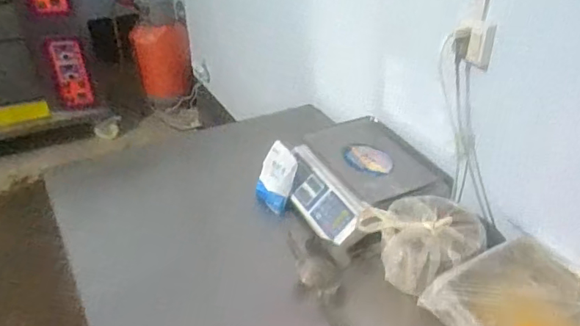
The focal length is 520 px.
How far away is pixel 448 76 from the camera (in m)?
1.06

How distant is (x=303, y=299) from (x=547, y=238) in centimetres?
51.6

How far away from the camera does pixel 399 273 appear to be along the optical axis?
0.98 meters

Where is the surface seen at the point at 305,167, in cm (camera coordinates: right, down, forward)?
(4.3, 1.3, 124.4)

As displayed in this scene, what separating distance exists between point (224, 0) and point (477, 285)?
1.91 meters

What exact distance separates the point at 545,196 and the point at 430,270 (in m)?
0.30

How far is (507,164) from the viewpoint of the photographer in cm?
106.7

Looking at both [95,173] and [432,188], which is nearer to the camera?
[432,188]

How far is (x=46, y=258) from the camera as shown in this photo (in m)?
2.22

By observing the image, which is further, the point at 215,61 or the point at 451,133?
the point at 215,61

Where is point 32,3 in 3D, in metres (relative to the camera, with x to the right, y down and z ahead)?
(-1.083, -0.680, 2.441)

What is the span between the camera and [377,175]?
1.19 m

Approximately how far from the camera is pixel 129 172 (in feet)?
7.62

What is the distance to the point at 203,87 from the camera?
2.79m

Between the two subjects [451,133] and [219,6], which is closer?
[451,133]

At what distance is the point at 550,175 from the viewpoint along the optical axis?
100.0 cm

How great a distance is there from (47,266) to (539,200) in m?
1.90

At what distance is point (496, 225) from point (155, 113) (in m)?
2.16

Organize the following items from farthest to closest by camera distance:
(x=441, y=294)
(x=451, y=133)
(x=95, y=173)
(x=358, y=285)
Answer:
(x=95, y=173) > (x=451, y=133) > (x=358, y=285) > (x=441, y=294)

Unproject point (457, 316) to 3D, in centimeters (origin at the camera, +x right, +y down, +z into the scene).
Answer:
(30.5, 28.0, 89.6)

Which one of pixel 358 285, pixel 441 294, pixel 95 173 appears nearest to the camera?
pixel 441 294

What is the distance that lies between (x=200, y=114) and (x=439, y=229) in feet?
6.57

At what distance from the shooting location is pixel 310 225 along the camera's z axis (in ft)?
3.81
